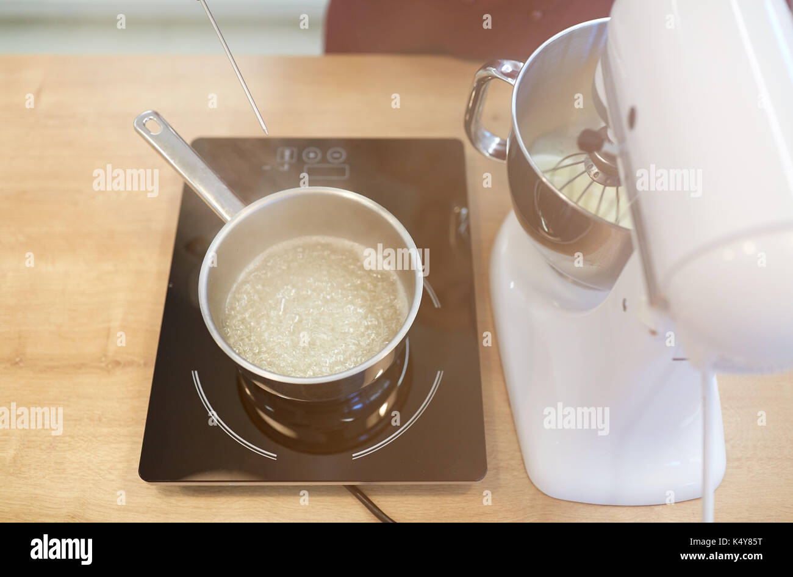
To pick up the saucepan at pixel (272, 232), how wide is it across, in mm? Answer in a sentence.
That'd be about 171mm.

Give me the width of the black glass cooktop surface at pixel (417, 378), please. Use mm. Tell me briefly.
Just about 319mm.

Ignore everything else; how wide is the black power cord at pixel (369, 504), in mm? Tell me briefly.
Close to 7mm.

